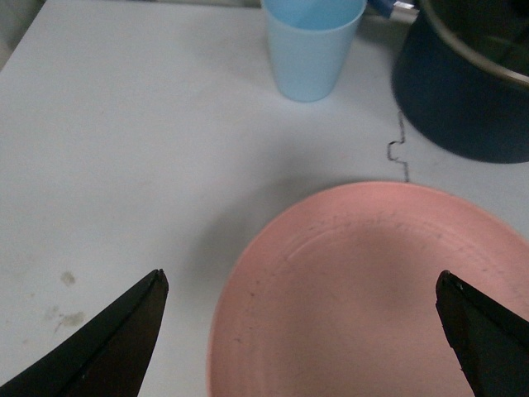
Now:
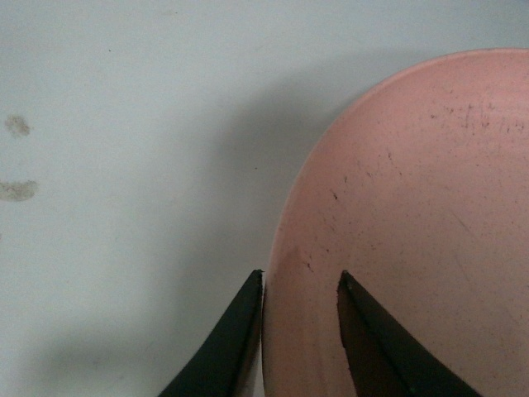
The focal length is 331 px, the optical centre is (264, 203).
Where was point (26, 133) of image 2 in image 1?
[73, 282]
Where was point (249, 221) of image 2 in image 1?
[206, 315]
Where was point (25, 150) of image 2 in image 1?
[74, 293]
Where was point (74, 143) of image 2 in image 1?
[101, 283]
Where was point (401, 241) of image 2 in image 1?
[292, 315]
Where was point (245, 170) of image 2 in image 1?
[201, 283]
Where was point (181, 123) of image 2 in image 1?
[161, 259]
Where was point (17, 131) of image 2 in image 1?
[68, 282]
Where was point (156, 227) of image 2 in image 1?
hidden
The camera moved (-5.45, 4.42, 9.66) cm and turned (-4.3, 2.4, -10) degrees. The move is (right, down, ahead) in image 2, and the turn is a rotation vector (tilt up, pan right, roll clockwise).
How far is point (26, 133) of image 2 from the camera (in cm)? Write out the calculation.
Same point in image 1: (73, 282)
Lens distortion: small
Without the rotation = (73, 282) rotated by (4.3, -2.4, 10) degrees = (47, 222)
Disparity in y = 222 - 133 = 89 px
Pixels from centre = 222 - 203 = 19 px
Depth = (focal length * move down - pixels from centre * move ahead) / disparity = (331 * 4.42 - 19 * 9.66) / 89 = (1463.02 - 183.54) / 89 = 1279.48 / 89 = 14.4 cm
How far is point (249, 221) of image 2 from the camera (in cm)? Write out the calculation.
Same point in image 1: (206, 315)
Lens distortion: small
Without the rotation = (206, 315) rotated by (4.3, -2.4, 10) degrees = (177, 276)
Disparity in x = 177 - 249 = -72 px
Pixels from centre = 177 - 264 = -87 px
Depth = (focal length * move right - pixels from centre * move ahead) / disparity = (331 * (-5.45) - (-87) * 9.66) / (-72) = (-1803.95 - (-840.42)) / (-72) = -963.53 / (-72) = 13.4 cm
